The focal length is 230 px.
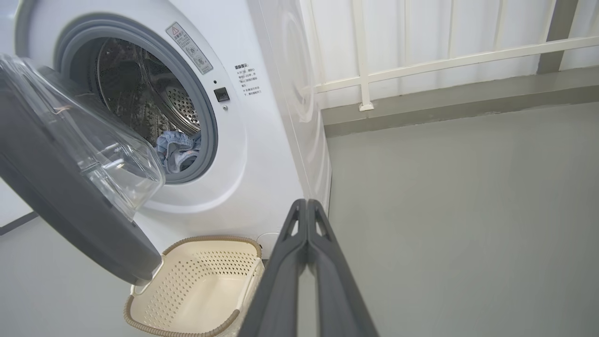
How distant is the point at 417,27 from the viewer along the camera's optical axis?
37.44 inches

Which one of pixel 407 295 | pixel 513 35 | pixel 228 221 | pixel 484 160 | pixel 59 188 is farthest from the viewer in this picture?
pixel 513 35

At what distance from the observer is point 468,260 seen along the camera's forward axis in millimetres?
481

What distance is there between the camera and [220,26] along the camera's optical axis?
1.039ft

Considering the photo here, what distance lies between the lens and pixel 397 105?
3.626ft

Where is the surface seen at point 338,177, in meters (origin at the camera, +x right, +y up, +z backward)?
(0.147, -0.042, -0.867)

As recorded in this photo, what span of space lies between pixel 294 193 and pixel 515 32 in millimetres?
1182

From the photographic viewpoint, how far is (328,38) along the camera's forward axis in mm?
1022

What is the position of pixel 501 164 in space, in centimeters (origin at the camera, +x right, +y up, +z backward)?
(64.3, 0.6, -70.7)

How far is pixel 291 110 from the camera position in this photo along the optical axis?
1.401 feet

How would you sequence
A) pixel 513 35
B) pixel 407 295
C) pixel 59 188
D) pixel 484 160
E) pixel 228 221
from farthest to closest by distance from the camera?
pixel 513 35, pixel 484 160, pixel 228 221, pixel 407 295, pixel 59 188

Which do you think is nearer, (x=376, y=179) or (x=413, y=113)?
(x=376, y=179)

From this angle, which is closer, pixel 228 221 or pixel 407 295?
pixel 407 295

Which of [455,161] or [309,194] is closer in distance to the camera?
[309,194]

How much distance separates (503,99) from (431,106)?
28.0cm

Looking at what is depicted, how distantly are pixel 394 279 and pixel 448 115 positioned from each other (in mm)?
833

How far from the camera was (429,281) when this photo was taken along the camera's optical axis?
1.526 feet

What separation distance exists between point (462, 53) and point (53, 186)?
1.322m

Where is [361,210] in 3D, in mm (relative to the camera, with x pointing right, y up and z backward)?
(189, -133, -693)

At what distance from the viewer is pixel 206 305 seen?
1.862 ft

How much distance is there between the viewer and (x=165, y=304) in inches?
21.36

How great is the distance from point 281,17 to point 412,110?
80.9 centimetres

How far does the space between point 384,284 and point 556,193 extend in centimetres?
52.0
